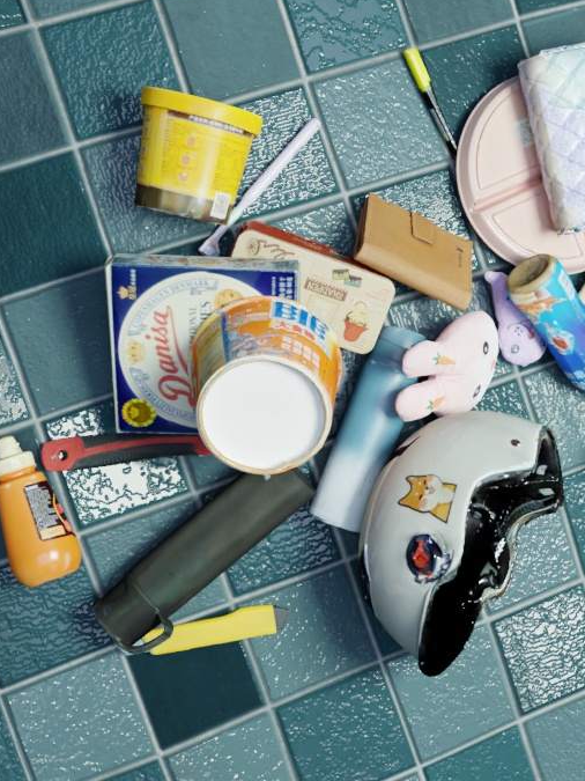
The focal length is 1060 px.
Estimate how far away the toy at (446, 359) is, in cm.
111.2
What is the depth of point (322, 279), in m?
1.067
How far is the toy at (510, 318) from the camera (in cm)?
117.8
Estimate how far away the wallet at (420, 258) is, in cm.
112.2
